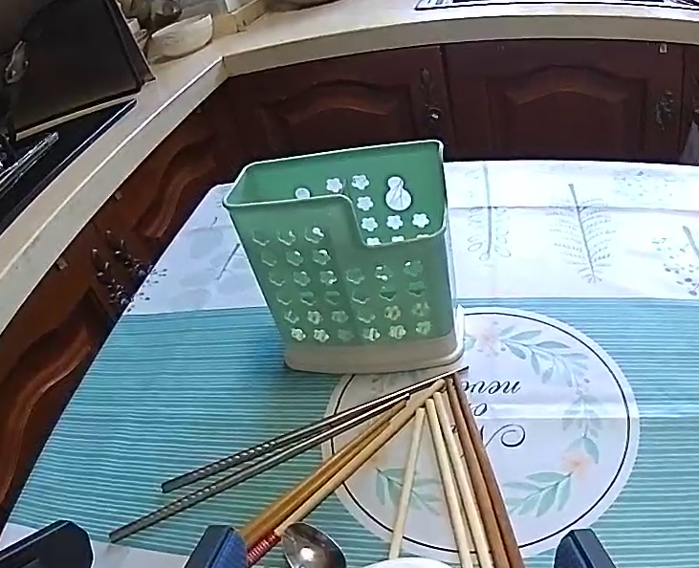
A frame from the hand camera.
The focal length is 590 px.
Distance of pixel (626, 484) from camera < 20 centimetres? no
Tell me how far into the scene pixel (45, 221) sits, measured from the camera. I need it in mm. Looks like 671 millimetres.
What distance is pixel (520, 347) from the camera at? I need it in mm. It's about 473 millimetres away.
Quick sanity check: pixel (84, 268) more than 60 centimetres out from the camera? yes
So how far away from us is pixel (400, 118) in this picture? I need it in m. 1.142 metres.
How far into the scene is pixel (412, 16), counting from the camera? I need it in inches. Roughly 42.0 inches.
